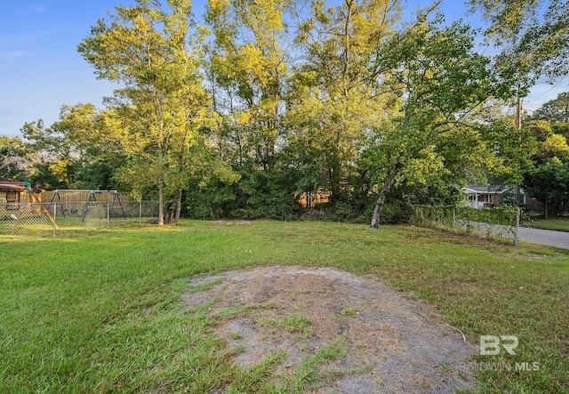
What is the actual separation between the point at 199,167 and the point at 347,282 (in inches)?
362

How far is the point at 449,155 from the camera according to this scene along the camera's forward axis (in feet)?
32.7

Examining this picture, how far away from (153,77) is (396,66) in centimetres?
897

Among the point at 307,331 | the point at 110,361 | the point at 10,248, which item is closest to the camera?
the point at 110,361

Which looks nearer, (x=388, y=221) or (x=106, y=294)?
(x=106, y=294)

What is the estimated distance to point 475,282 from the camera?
4020 mm

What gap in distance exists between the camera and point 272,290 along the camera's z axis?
11.9 feet

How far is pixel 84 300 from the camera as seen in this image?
3.14 metres

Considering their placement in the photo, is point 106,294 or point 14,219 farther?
point 14,219

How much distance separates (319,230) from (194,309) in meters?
7.65

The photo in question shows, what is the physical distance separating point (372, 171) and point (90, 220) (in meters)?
13.1

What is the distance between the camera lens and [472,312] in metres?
2.92

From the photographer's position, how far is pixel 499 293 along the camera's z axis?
139 inches

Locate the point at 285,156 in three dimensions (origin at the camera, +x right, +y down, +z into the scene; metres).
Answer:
(0.07, -2.22, 15.22)

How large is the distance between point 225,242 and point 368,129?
30.2 ft

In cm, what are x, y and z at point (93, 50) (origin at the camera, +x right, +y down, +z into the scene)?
(-761, -585, 1094)

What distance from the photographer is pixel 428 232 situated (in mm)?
9891

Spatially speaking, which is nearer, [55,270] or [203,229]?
[55,270]

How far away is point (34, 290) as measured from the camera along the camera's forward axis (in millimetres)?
3408

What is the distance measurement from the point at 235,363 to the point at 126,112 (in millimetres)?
13430

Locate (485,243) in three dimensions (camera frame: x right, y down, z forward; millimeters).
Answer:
(5666, 1301, 7711)

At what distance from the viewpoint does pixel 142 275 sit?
420 cm

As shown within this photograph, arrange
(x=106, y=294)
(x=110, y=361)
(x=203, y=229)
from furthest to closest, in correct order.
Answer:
1. (x=203, y=229)
2. (x=106, y=294)
3. (x=110, y=361)
